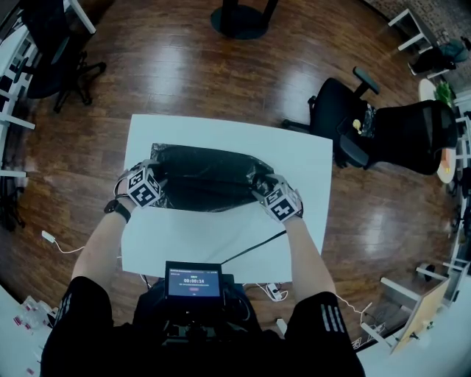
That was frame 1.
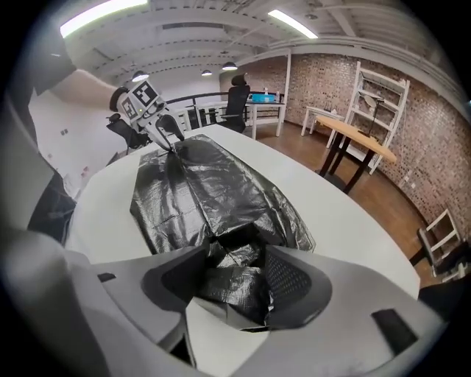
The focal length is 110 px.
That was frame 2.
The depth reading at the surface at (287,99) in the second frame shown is 290.5 centimeters.
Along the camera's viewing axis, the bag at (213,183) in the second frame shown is 14.7 centimeters out.
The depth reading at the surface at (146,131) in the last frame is 23.3 centimeters.
